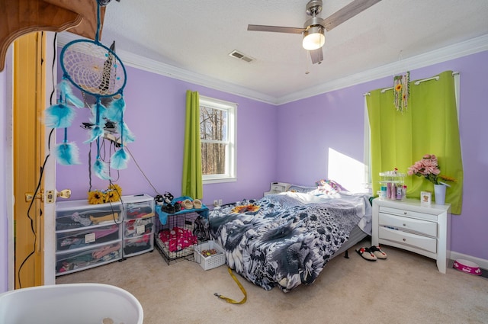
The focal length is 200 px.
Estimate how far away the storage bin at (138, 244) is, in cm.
244.8
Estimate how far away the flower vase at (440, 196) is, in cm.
236.7
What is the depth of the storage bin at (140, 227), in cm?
242.3
